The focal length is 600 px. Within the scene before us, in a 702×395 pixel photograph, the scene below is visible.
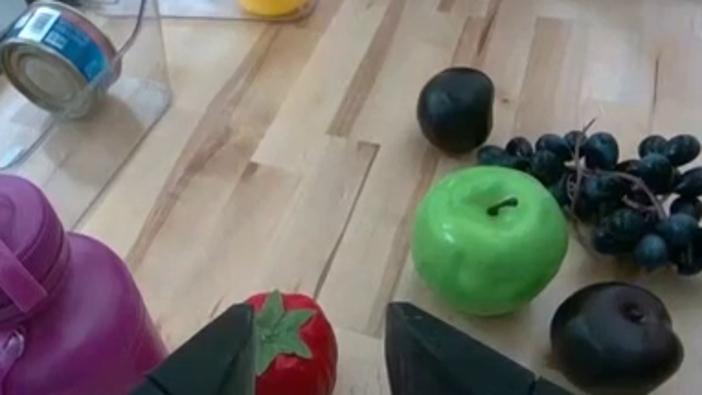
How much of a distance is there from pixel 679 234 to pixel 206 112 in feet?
1.09

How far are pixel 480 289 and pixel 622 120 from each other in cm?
22.5

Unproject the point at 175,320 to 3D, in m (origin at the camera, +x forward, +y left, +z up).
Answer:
(0.349, 0.107, -0.075)

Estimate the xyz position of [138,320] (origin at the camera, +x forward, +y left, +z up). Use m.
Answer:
(0.213, 0.079, -0.046)

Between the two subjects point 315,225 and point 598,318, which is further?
point 315,225

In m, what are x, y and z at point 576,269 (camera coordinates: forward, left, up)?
(0.376, -0.133, -0.044)

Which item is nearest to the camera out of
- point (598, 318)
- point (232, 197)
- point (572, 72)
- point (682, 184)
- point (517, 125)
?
point (598, 318)

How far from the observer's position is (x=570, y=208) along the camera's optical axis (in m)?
0.39

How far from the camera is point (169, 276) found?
1.211 feet

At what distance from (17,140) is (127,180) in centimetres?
11.6

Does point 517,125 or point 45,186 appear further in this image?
point 517,125

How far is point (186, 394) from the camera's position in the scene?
0.07m

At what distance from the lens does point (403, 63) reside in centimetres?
51.4

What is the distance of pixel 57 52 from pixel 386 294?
11.35 inches

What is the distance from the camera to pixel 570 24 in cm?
54.8

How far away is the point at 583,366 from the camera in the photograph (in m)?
0.30

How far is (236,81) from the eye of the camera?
501 millimetres

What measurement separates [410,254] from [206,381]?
0.32 meters

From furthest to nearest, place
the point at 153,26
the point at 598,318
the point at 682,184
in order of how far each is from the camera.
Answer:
the point at 153,26 → the point at 682,184 → the point at 598,318

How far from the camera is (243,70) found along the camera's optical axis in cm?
51.3

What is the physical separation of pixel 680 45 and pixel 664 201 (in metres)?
0.21

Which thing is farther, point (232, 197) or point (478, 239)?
point (232, 197)

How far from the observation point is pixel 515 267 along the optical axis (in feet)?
1.01
